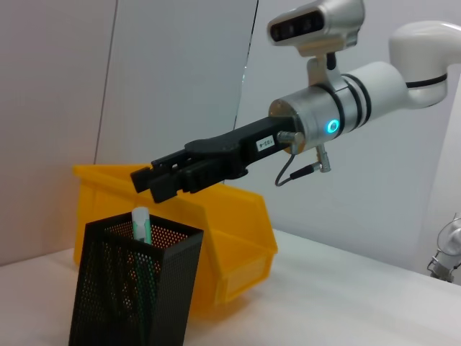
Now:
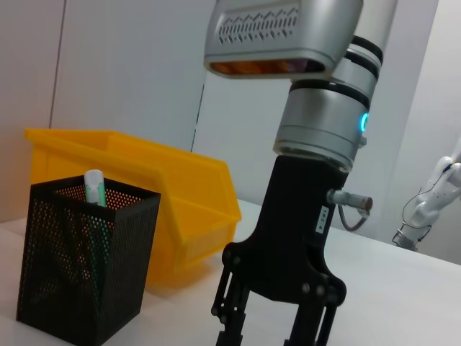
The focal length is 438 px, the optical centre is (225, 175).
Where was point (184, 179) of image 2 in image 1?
[221, 212]
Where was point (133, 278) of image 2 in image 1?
[177, 313]
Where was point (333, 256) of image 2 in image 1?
[370, 289]
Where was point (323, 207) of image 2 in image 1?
moved
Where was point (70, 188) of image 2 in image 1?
[119, 225]
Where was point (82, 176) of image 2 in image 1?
[130, 213]
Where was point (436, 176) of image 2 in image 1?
out of view
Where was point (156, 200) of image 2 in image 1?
[199, 236]
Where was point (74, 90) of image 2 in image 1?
[117, 126]
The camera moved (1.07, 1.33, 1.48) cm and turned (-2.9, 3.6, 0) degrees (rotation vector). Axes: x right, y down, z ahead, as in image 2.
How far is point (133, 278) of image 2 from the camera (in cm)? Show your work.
In image 1: (177, 313)
Lens distortion: small
Without the rotation = (177, 313) rotated by (2.9, -3.6, 0) degrees = (150, 290)
Disparity in x = 150 - 133 = 17 px
Pixels from centre = 150 - 225 = -75 px
Depth = (focal length × move right - pixels from centre × move ahead) / disparity = (438 × 1.07 - (-75) × 1.48) / 17 = (468.66 - (-111)) / 17 = 579.66 / 17 = 34.1 cm
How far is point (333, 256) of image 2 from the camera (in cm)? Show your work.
In image 1: (370, 289)
Lens distortion: small
Without the rotation = (370, 289) rotated by (2.9, -3.6, 0) degrees = (339, 264)
Disparity in y = 264 - 256 = 8 px, too small to triangulate
Estimated depth ≈ 64.1 cm
